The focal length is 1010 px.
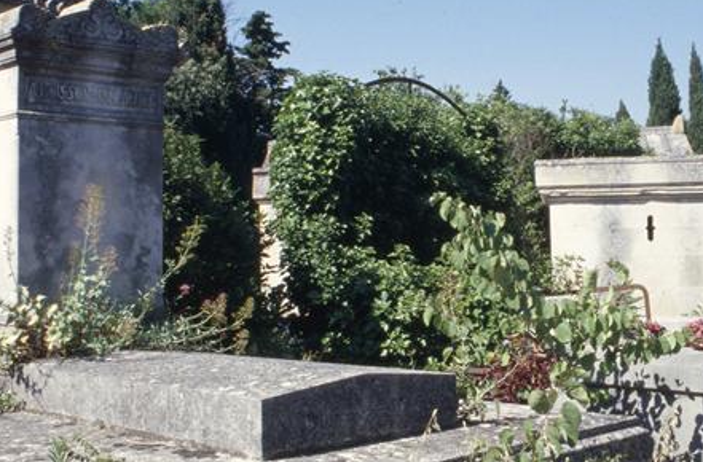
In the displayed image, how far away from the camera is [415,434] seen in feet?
13.5

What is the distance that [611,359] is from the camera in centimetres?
480

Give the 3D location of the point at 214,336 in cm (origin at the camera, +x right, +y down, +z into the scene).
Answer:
(-87, 67, 644)

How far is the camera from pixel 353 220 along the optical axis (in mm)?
9354

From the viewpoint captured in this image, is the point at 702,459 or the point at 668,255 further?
the point at 668,255

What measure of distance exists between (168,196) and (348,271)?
1767 mm

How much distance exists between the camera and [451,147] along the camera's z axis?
1103 centimetres

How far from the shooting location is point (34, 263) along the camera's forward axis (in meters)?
5.47

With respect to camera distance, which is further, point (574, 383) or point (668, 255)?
point (668, 255)

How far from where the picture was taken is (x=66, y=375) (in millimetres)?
4772

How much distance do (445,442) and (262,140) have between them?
20770mm

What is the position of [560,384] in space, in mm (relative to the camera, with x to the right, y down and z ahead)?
(858, 631, 4112)

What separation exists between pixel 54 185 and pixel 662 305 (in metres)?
8.32

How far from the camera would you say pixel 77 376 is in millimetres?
4684

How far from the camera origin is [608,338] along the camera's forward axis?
480 cm

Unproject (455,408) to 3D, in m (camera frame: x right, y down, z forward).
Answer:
(0.45, 0.77, 4.35)

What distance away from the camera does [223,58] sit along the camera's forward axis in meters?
24.1

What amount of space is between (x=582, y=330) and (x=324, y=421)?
1.40 meters

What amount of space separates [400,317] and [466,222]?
3.73m

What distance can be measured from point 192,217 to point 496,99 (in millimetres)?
11713

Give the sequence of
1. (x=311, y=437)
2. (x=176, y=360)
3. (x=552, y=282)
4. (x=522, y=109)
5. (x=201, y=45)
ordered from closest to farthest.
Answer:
(x=311, y=437) → (x=176, y=360) → (x=552, y=282) → (x=522, y=109) → (x=201, y=45)

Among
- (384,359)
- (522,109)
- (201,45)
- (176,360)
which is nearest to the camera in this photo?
(176,360)

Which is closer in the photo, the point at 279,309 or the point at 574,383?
the point at 574,383
